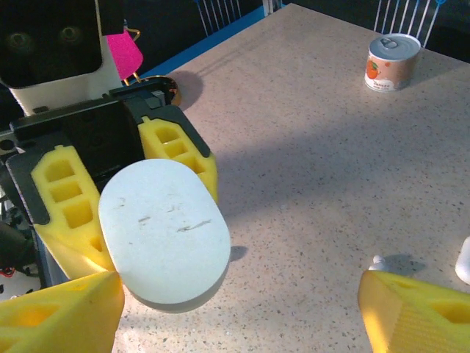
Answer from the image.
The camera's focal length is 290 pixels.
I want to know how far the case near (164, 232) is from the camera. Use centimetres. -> 10.0 cm
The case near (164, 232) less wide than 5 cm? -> Yes
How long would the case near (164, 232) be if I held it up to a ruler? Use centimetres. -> 5.9 cm
